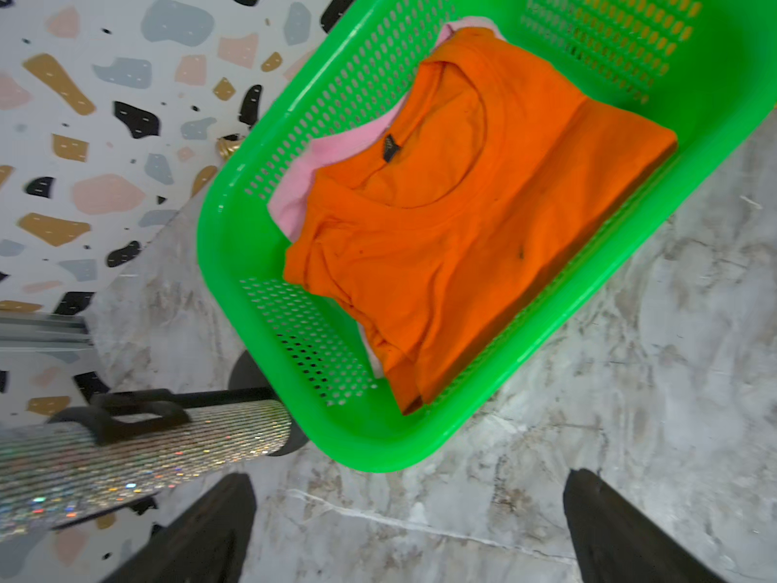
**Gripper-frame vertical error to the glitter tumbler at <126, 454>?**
down 0.037 m

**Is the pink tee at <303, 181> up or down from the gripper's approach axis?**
up

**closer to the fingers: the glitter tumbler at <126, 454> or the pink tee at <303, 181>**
glitter tumbler

